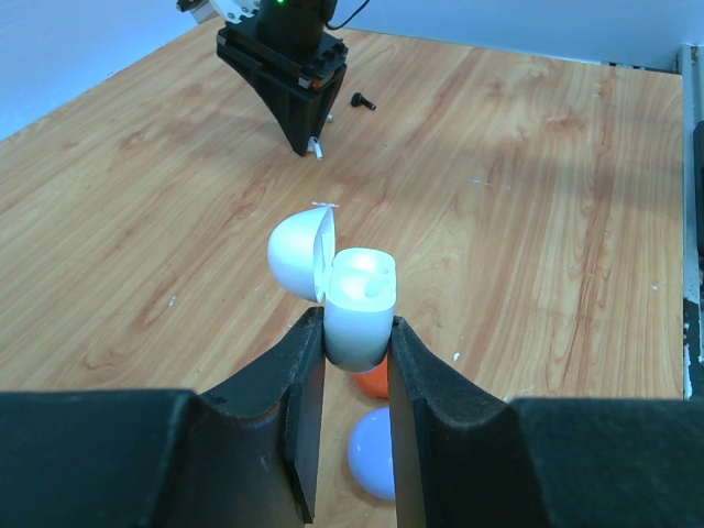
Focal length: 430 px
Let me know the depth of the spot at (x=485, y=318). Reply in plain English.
Roughly 0.309m from the viewpoint.
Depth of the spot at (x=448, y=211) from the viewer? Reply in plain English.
It's 0.384m away.
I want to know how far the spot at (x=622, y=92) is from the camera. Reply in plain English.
Approximately 0.503m.
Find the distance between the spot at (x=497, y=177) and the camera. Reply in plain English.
Estimated at 0.411m.
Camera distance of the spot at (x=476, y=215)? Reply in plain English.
It's roughly 0.379m from the lens.
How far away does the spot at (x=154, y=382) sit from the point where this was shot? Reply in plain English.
About 0.289m from the camera.
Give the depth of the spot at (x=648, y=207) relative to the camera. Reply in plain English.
I'd say 0.375m.
